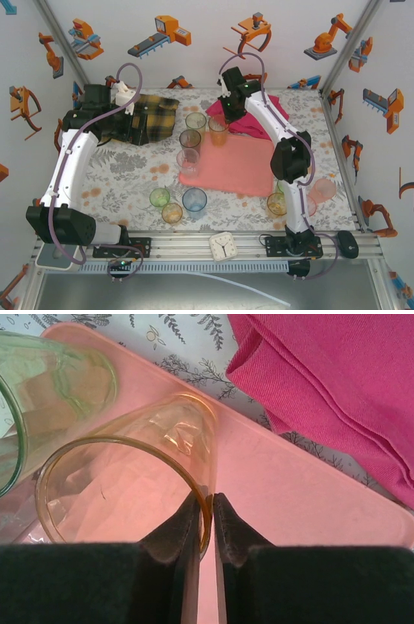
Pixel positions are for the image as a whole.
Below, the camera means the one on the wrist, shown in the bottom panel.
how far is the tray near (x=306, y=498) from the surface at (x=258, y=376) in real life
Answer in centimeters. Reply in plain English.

Straight-line distance, the surface at (x=258, y=376) to the tray near (x=306, y=498): 14.0 centimeters.

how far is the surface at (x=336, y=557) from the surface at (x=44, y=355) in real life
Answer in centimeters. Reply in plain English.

Straight-line distance, the surface at (x=44, y=355) to the surface at (x=336, y=557): 17.2 centimeters.

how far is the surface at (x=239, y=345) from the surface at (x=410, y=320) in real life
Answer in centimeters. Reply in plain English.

Straight-line distance, the surface at (x=410, y=320) to the surface at (x=239, y=345): 11.1 centimeters.

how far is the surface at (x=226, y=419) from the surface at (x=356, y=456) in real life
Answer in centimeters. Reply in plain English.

Straight-line distance, the surface at (x=356, y=456) to the surface at (x=226, y=419): 10.9 centimeters.

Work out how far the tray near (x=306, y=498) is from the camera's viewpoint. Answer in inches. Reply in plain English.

The tray near (x=306, y=498) lies at roughly 10.9 inches from the camera.

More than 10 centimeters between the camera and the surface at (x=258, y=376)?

yes

